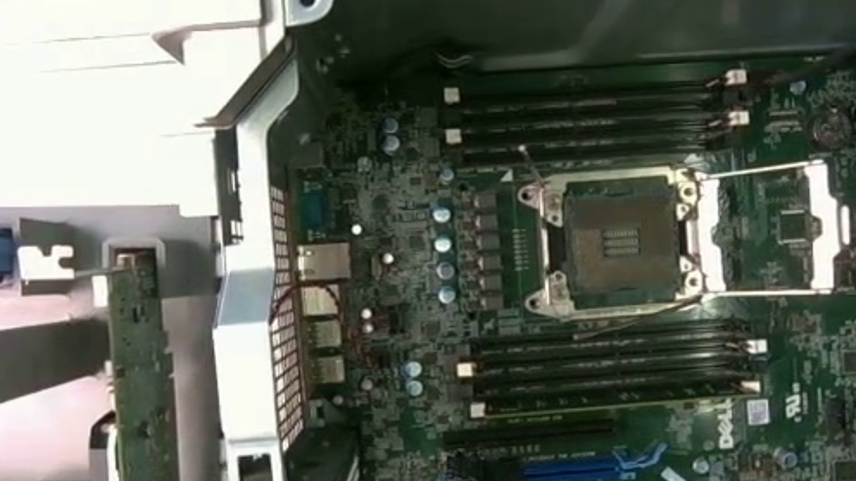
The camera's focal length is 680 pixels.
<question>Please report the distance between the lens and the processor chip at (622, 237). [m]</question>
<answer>0.350 metres</answer>
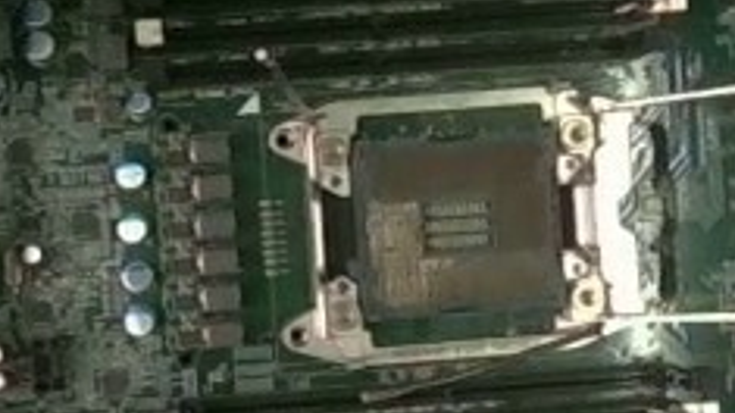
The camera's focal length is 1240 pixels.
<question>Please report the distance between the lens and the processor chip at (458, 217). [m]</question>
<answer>0.350 metres</answer>
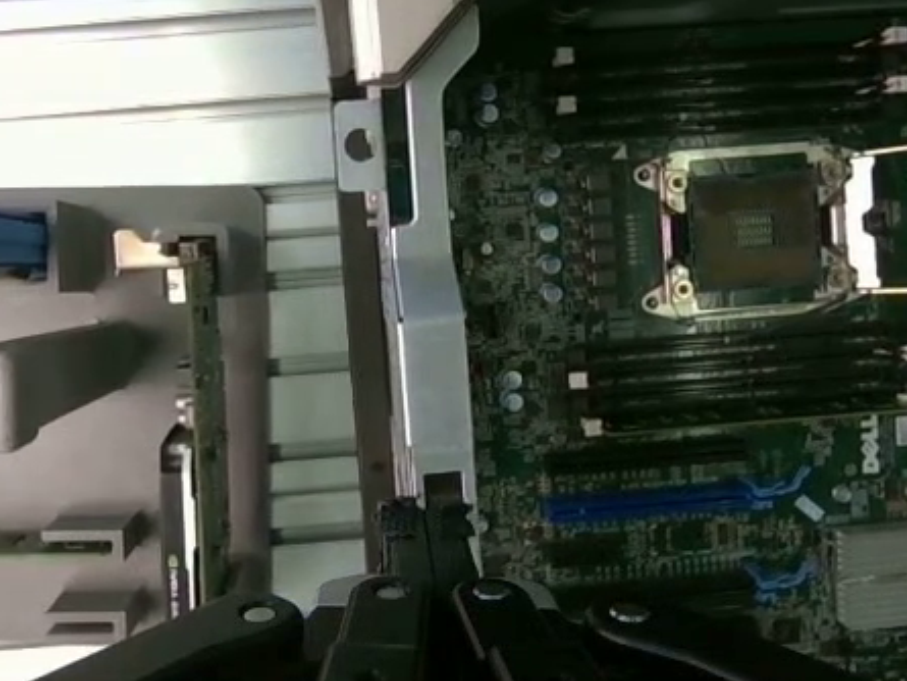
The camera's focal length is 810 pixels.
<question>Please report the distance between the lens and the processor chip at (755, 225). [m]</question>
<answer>0.351 metres</answer>
